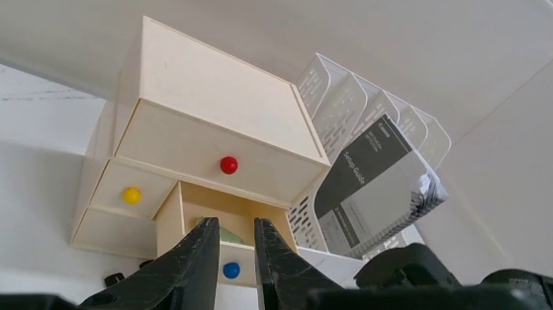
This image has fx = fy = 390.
[request] A curtain drawn across the picture starting from the left side would cover which first, the red knob near column 228, row 163 or the yellow knob near column 133, row 194?
[reply] the yellow knob
[request] Switching this landscape shot to portrait by rotating it 90 degrees to the right, is the yellow knob near column 133, row 194 above or below the red knob near column 228, row 163?
[reply] above
